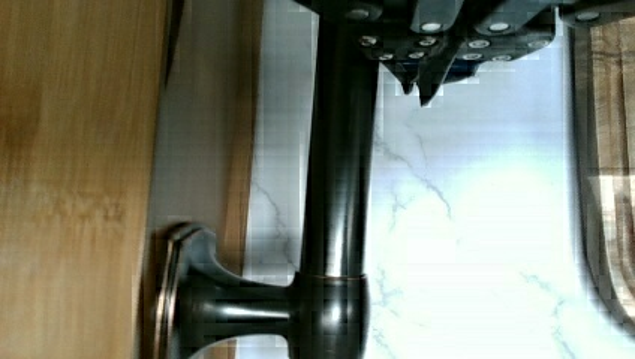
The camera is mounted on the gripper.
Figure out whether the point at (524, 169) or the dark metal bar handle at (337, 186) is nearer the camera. The dark metal bar handle at (337, 186).
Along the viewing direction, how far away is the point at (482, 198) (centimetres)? 22.6 centimetres.
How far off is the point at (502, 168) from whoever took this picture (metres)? 0.226 metres.
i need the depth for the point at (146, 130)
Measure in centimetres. 9.6 centimetres.
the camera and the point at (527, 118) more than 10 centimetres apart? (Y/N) Y.
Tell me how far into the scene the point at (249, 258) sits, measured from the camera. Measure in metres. 0.225 metres.
